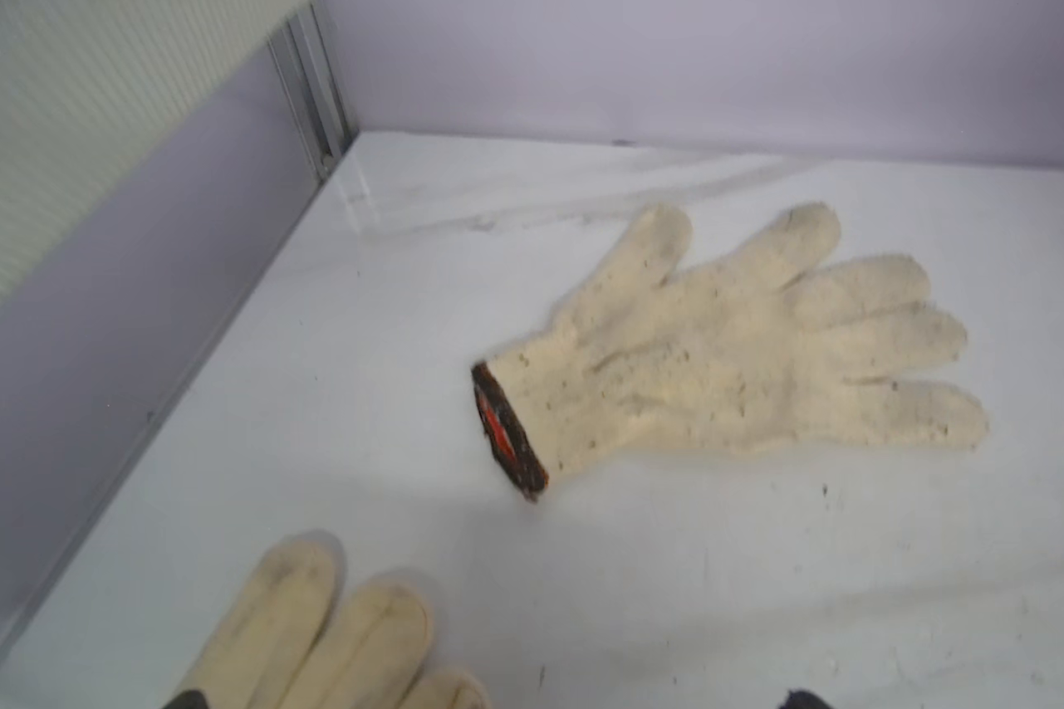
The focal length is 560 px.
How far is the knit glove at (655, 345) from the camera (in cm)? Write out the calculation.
Physical span ≈ 21.7 cm
Edge pixels: (474, 367), (943, 311)
Span in the image = √((943 - 474)² + (367 - 311)²) = 472 px
Distance from the camera = focal length · physical span / span in the image = 560 · 21.7 / 472 = 25.7 cm
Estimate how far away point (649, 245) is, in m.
0.302
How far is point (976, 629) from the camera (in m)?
0.188
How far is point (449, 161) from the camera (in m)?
0.376
